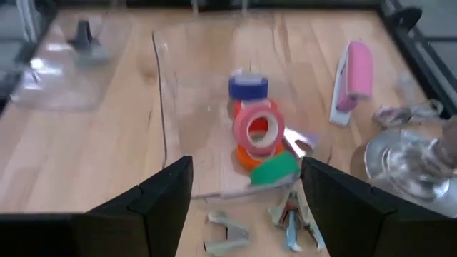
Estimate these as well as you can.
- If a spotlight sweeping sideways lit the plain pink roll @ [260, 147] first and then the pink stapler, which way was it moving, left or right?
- right
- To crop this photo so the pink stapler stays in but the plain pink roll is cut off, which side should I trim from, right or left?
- left
